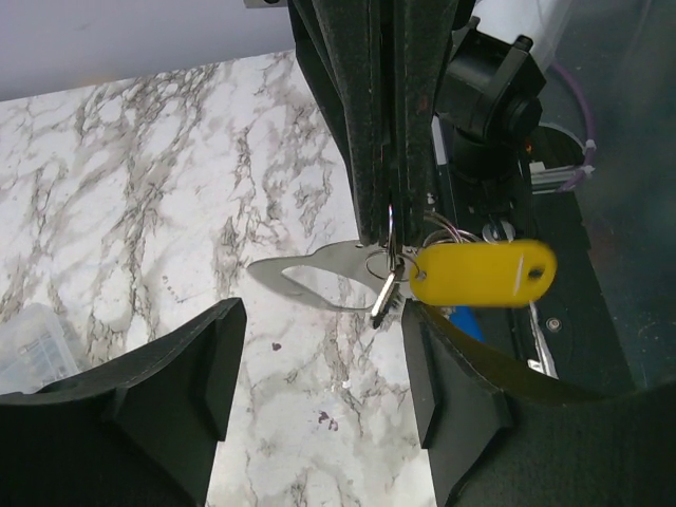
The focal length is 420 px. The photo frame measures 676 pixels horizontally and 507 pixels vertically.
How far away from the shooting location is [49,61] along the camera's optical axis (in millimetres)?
656

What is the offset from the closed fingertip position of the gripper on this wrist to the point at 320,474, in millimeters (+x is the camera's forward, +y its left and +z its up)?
(179, 10, -153)

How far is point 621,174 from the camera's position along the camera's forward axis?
0.40m

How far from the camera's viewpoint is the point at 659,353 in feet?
1.06

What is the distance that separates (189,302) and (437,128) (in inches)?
13.29

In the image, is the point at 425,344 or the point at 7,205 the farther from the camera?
the point at 7,205

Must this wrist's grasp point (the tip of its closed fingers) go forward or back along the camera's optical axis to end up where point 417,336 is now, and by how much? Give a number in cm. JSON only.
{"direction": "back", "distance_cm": 1.8}

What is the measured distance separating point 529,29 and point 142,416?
1.134 ft

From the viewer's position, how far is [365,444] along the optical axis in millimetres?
333

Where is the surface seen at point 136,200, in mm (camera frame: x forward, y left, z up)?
(515, 256, 73)

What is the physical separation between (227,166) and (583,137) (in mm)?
406

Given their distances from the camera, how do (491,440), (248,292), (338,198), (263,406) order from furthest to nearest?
(338,198) → (248,292) → (263,406) → (491,440)

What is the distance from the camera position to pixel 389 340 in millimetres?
371

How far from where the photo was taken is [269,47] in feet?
2.08

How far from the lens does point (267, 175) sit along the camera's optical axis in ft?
1.62

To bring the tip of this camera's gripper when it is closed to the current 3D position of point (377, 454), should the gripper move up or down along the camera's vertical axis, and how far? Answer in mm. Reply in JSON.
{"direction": "down", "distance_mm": 137}

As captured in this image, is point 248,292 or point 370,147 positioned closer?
point 370,147

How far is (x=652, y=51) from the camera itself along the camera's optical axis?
18.53 inches

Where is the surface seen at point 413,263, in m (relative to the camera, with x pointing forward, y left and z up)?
(0.129, -0.022, -0.002)

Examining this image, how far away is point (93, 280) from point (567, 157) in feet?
1.75

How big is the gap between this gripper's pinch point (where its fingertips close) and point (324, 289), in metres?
0.26

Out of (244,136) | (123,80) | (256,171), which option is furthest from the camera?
(123,80)

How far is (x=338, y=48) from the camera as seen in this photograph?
0.09 meters

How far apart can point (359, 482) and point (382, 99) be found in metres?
0.31

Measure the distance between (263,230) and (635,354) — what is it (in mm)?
361

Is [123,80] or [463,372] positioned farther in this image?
[123,80]

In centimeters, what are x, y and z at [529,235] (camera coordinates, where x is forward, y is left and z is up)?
(38.9, -17.7, 2.2)
